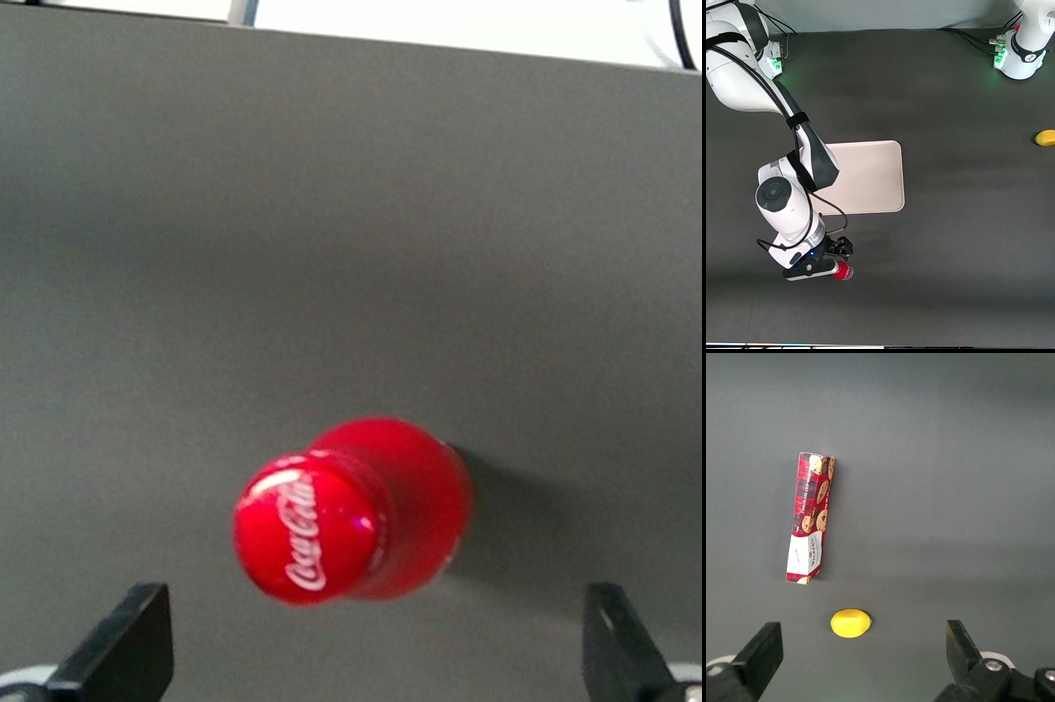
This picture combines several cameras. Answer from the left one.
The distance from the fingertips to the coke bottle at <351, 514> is 4.3 cm.
